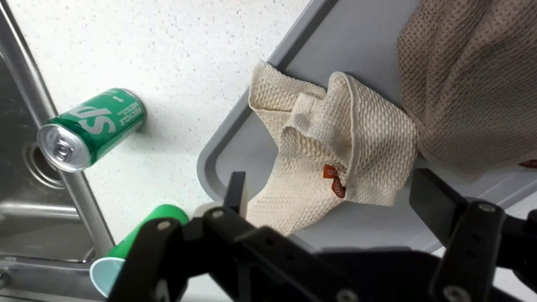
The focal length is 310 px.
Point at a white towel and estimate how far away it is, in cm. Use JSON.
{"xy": [377, 138], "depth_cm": 28.8}
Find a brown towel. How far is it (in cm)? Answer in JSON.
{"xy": [474, 84], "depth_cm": 23.7}
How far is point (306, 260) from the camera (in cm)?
8.2
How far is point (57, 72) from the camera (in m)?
0.381
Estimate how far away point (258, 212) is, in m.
0.367
